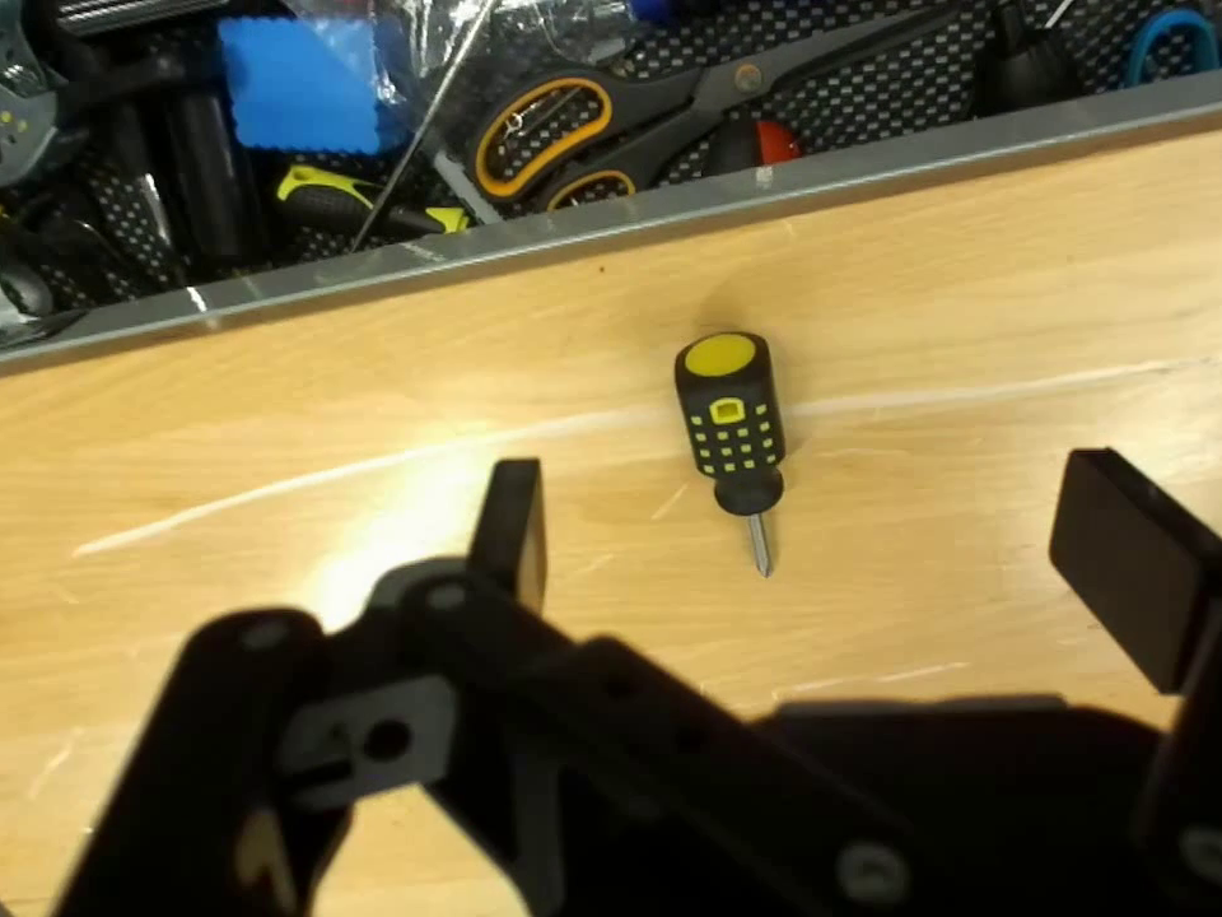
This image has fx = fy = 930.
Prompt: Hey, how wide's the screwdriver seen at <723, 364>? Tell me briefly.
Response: Around 33 millimetres across.

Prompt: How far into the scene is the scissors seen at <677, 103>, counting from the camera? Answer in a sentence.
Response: I'd estimate 423 millimetres.

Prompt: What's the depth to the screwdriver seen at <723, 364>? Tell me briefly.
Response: Approximately 330 millimetres.

